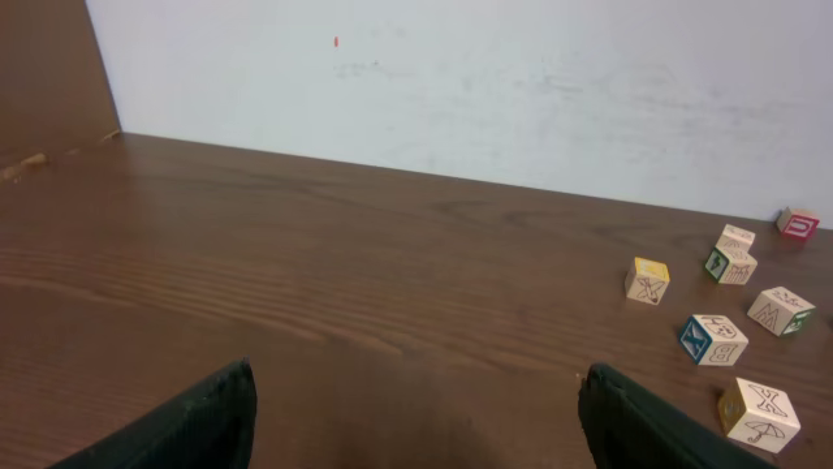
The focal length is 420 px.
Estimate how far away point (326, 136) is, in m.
0.622
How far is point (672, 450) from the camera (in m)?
0.062
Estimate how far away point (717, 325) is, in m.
0.337
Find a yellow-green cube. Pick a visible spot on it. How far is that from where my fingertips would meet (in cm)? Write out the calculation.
Where the fingertips would meet: pixel (415, 385), depth ≈ 9.5 cm
Yellow-green cube: pixel (647, 279), depth ≈ 39.5 cm
Forward = object depth − fingertip depth = 39.5 − 9.5 = 30.0 cm
Right of the fingertips ≈ 21.5 cm
Down from the fingertips ≈ 0.7 cm
Straight-line distance = √(forward² + right² + down²) = √(30.0² + 21.5² + 0.7²) = 36.9 cm
